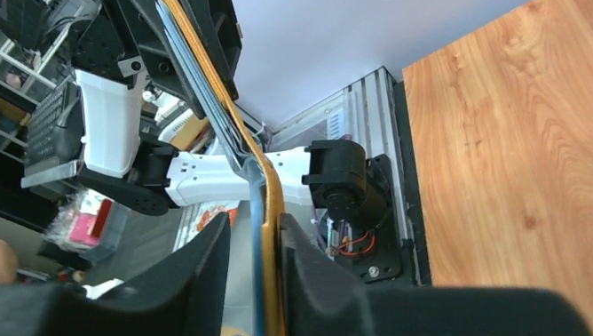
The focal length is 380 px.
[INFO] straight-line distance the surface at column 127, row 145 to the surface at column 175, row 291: 409 mm
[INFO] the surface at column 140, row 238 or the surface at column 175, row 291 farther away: the surface at column 140, row 238
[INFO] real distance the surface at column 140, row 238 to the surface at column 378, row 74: 2772 mm
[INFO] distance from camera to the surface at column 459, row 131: 545 mm
